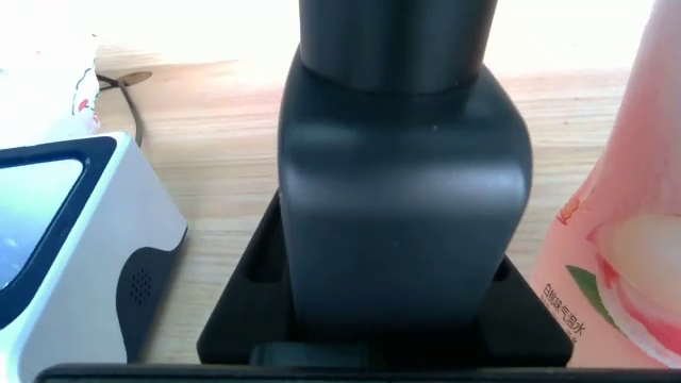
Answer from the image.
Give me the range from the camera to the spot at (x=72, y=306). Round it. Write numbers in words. Four inches
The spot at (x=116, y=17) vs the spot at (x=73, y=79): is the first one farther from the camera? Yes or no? Yes
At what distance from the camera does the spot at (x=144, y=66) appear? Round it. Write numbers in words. Eighteen inches
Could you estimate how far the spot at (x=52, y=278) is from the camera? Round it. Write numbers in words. Four inches
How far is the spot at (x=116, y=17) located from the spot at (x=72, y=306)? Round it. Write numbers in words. Eighteen inches
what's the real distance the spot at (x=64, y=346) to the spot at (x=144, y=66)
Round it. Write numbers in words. Eighteen inches
